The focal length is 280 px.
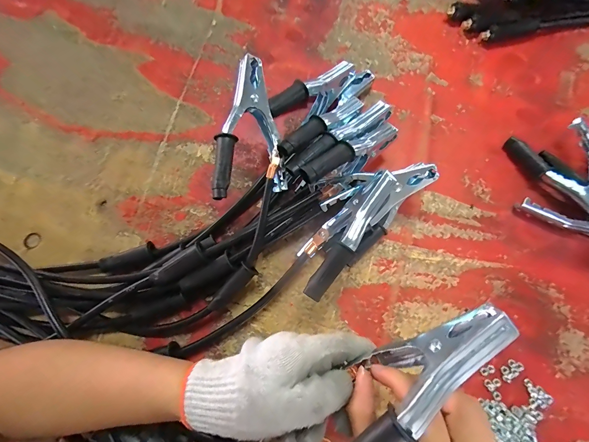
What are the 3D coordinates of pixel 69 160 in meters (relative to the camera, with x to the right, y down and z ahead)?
(-0.303, -0.082, 0.381)

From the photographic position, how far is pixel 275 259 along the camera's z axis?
1.125ft

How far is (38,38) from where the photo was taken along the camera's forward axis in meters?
0.457

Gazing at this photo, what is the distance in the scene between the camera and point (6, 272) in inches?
12.20

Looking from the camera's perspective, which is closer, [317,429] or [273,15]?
[317,429]

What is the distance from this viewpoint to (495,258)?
34.2 centimetres

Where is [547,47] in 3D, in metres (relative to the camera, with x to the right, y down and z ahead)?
(0.373, -0.255, 0.415)

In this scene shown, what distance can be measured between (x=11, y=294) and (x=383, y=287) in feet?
1.367

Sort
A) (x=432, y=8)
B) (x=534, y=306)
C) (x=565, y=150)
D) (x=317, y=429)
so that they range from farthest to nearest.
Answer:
(x=432, y=8), (x=565, y=150), (x=534, y=306), (x=317, y=429)

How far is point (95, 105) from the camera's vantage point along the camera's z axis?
407mm

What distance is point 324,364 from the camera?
21.2cm

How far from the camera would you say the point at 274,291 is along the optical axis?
0.318 metres

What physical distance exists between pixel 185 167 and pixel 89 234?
0.471 ft

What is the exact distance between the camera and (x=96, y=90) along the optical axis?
16.40 inches

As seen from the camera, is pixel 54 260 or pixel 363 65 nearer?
pixel 54 260

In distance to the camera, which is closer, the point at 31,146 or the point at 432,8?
the point at 31,146

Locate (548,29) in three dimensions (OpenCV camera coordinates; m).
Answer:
(0.382, -0.288, 0.425)

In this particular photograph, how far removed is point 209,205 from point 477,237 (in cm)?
33.7

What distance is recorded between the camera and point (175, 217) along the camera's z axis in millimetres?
356

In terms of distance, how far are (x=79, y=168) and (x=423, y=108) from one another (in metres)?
0.476

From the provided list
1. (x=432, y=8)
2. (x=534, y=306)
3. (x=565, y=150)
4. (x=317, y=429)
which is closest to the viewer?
(x=317, y=429)

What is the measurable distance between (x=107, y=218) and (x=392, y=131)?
366mm

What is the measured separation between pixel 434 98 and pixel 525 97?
0.425ft
